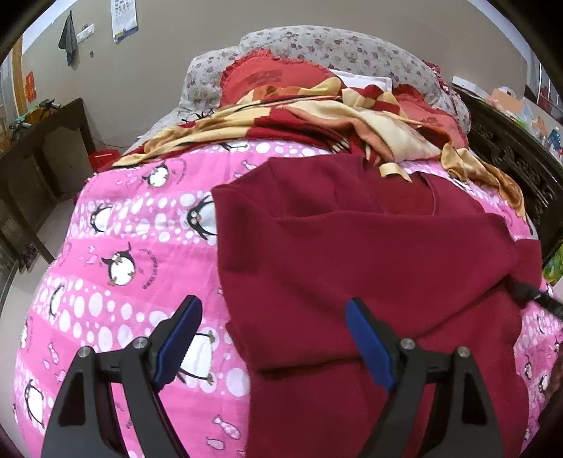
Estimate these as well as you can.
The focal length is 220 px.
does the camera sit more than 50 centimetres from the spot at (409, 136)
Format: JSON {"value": false}
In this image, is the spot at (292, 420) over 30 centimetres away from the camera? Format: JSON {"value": false}
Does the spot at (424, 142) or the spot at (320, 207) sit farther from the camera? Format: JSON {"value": "spot at (424, 142)"}
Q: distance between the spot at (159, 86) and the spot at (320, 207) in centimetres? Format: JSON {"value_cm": 126.4}
